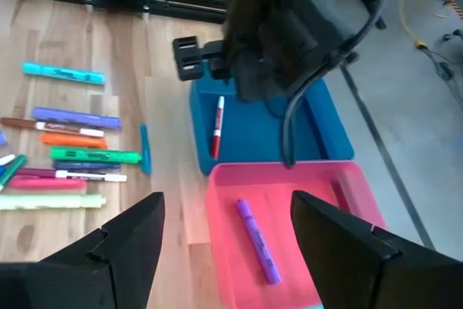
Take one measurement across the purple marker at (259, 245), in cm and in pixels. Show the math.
Physical size ≈ 12.2 cm
Edges: (241, 199), (275, 283)
Size in the image = √((275 − 241)² + (283 − 199)²) = 91 px
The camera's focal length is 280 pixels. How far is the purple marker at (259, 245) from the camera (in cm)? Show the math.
Depth = focal length × physical size / size in the image = 280 × 12.2 / 91 = 37.5 cm
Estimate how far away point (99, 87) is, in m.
0.459
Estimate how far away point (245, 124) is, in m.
0.506
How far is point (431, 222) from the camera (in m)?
1.690
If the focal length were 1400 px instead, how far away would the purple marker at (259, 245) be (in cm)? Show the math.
Depth = focal length × physical size / size in the image = 1400 × 12.2 / 91 = 187.7 cm
